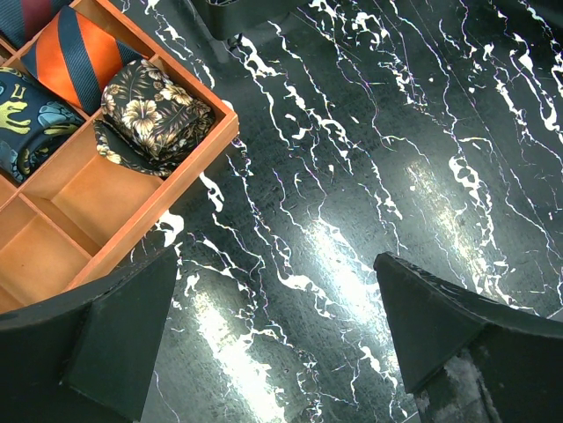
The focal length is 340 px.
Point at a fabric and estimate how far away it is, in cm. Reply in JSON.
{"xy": [75, 57], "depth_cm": 26.8}
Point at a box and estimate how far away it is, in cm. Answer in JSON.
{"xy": [83, 211], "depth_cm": 32.4}
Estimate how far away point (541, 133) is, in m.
0.388
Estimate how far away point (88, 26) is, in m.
0.264
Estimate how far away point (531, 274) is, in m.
0.369
